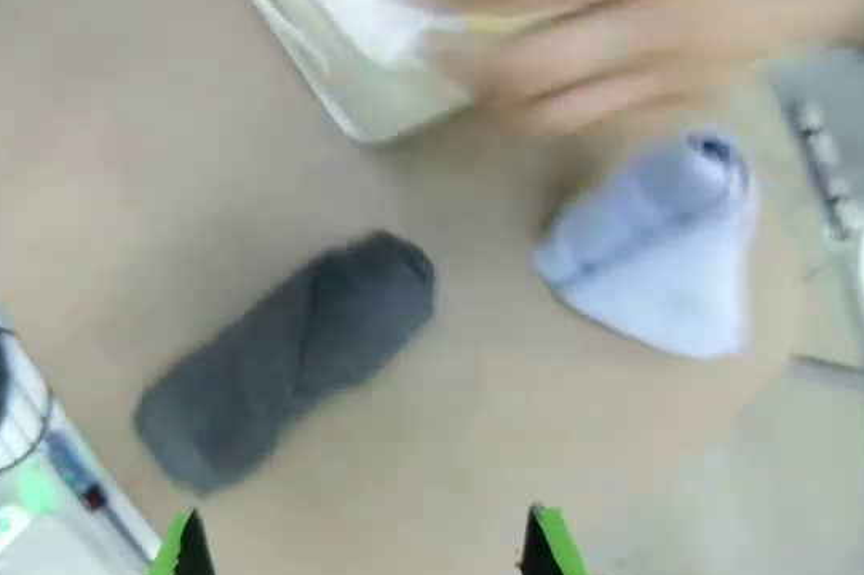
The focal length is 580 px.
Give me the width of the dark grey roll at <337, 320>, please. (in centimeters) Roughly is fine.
Around 7 centimeters across.
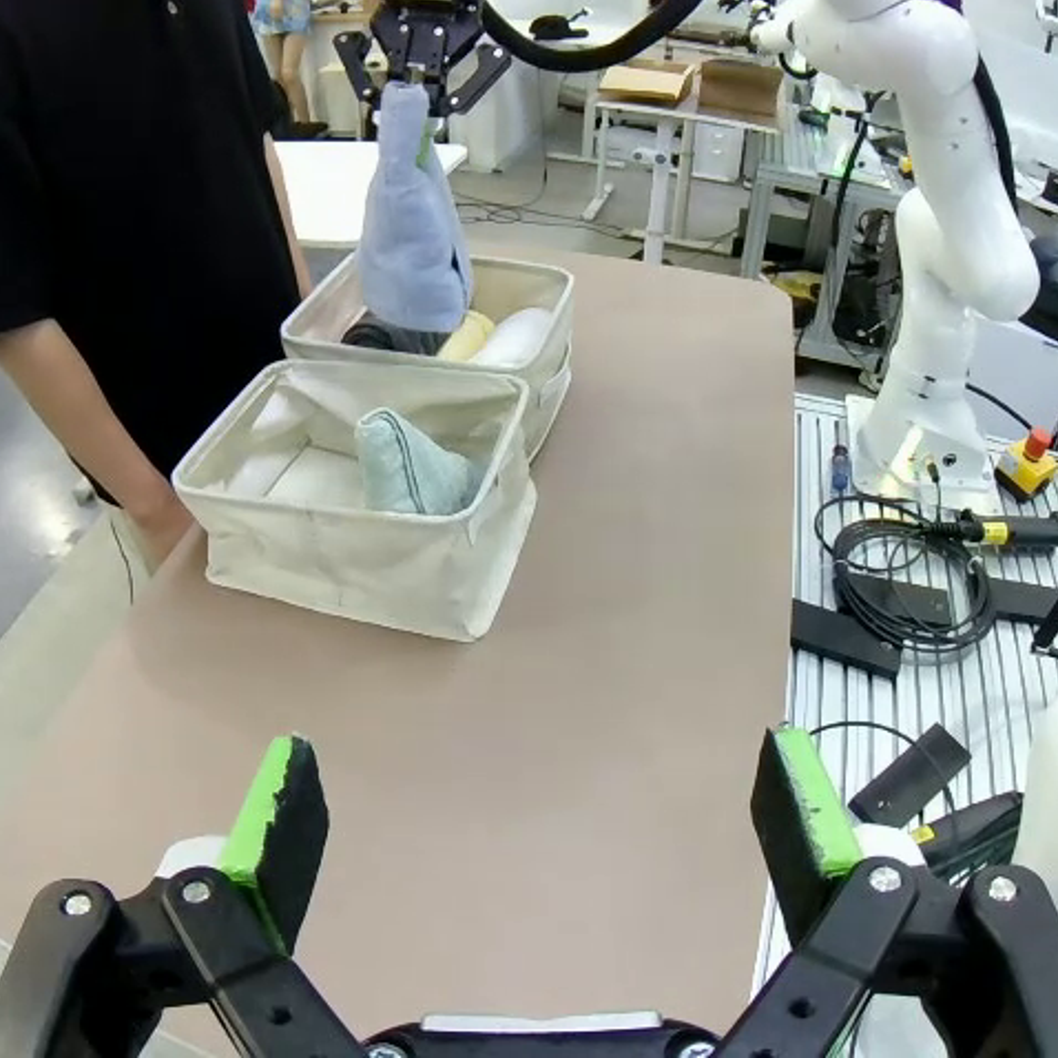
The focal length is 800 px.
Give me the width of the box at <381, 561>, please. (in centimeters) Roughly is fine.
Around 33 centimeters across.
